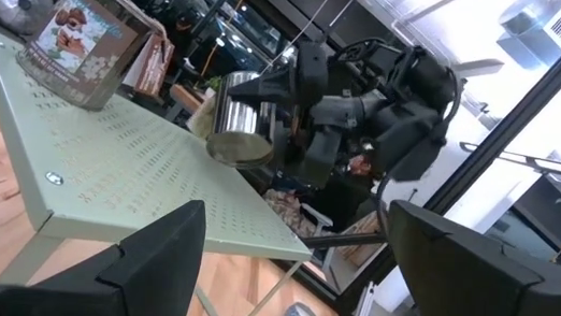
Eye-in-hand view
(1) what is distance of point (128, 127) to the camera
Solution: 35.5 centimetres
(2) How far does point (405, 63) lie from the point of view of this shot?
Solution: 40.1 centimetres
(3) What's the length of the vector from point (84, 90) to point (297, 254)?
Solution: 27.4 centimetres
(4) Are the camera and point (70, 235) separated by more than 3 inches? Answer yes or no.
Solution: yes
